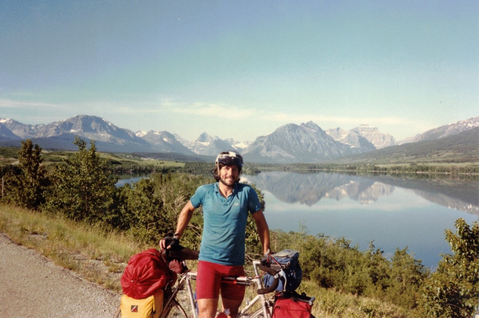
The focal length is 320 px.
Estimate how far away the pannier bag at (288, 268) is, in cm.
243.4
